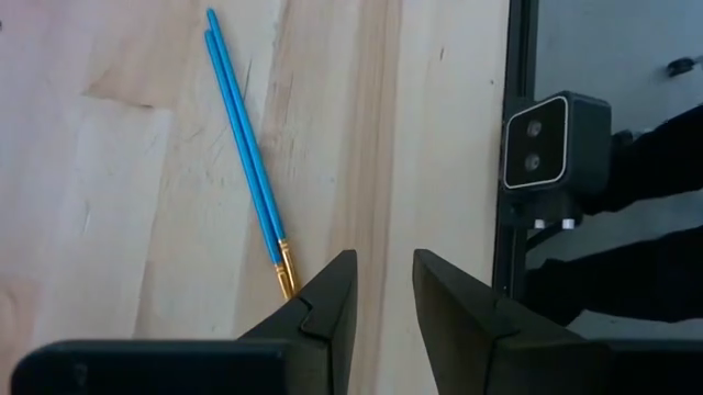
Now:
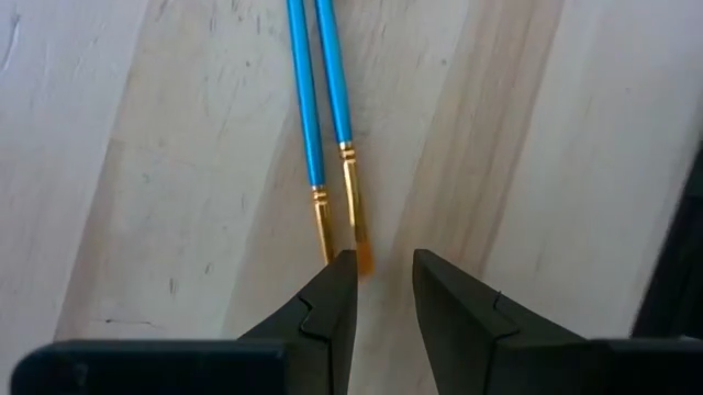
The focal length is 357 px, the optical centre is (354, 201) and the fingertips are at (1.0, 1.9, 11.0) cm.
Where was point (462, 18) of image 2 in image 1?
[338, 154]
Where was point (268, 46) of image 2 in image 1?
[230, 192]
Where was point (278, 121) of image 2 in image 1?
[241, 234]
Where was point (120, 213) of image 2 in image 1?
[156, 304]
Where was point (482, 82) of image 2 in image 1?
[357, 188]
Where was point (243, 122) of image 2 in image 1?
[221, 238]
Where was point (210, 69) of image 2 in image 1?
[198, 211]
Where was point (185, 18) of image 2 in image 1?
[180, 187]
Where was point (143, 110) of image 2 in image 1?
[163, 241]
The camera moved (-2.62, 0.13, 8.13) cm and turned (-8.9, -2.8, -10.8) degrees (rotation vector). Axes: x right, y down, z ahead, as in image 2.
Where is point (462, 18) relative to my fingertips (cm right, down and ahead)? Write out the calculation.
Match in image 1: (338, 154)
Lens distortion: small
With the camera's turn undone = (338, 154) rotated by (8.9, 2.8, 10.8) degrees = (370, 96)
Parallax in x = 370 − 462 = -92 px
Pixels from centre = 370 − 354 = 16 px
Depth = (focal length × move right − pixels from centre × move ahead) ÷ parallax = (357 × (-2.62) − 16 × 8.13) ÷ (-92) = (-935.34 − 130.08) ÷ (-92) = -1065.42 ÷ (-92) = 11.6 cm
Right of the camera = (x − centre x) × depth ÷ focal length = (462 − 354) × 11.6 ÷ 357 = 3.5 cm
Down from the camera = (y − centre y) × depth ÷ focal length = (18 − 201) × 11.6 ÷ 357 = -5.9 cm
Offset = (right, down, depth) − fingertips = (3.5, -5.9, 11.6) − (1.0, 1.9, 11.0) = (2.5, -7.8, 0.6) cm
Between the fingers? no
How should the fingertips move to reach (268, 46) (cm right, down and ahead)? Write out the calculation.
Match in image 1: (230, 192)
Lens distortion: small
With the camera's turn undone = (230, 192) rotated by (8.9, 2.8, 10.8) degrees = (256, 115)
Parallax in y = 115 − 46 = 69 px
Pixels from centre = 115 − 201 = -86 px
Depth = (focal length × move down − pixels from centre × move ahead) ÷ parallax = (357 × 0.13 − (-86) × 8.13) ÷ 69 = (46.41 − (-699.18)) ÷ 69 = 745.59 ÷ 69 = 10.8 cm
Right of the camera = (x − centre x) × depth ÷ focal length = (268 − 354) × 10.8 ÷ 357 = -2.6 cm
Down from the camera = (y − centre y) × depth ÷ focal length = (46 − 201) × 10.8 ÷ 357 = -4.7 cm
Offset = (right, down, depth) − fingertips = (-2.6, -4.7, 10.8) − (1.0, 1.9, 11.0) = (-3.6, -6.6, -0.2) cm
Between the fingers? no
